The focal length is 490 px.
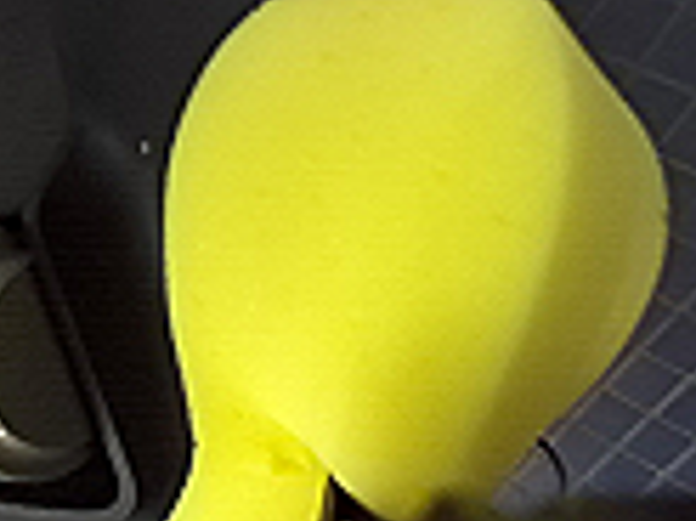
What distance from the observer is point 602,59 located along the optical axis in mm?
447

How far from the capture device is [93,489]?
0.927 feet

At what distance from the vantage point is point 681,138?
0.451 meters

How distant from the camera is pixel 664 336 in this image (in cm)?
50.5

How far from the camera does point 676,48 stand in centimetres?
43.2

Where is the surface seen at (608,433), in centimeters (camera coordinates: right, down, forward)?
(27.1, 18.2, 54.9)

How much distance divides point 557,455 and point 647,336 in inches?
6.53

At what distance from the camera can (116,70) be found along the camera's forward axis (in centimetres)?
24.8

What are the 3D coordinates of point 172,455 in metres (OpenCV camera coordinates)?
(-0.101, 0.113, 0.275)

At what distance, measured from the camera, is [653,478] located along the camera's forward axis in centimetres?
55.1

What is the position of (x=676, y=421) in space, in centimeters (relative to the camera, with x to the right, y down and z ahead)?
(32.5, 16.1, 52.8)

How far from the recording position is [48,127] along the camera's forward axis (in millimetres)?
305

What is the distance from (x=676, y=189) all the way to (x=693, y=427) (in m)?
0.242

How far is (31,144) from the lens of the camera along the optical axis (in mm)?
310
